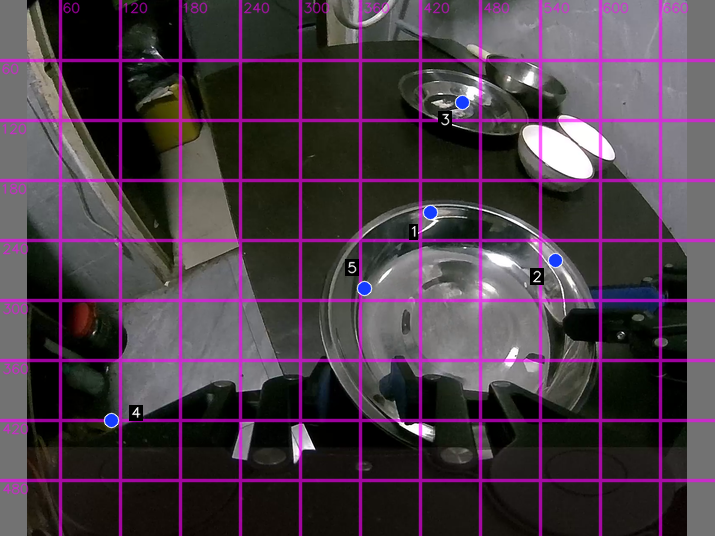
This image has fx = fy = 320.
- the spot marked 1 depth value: 8 inches.
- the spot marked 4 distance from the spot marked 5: 45 inches.
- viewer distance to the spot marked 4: 30 inches.
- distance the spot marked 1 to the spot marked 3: 10 inches.
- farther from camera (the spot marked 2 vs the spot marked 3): The spot marked 3.
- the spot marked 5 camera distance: 7 inches.
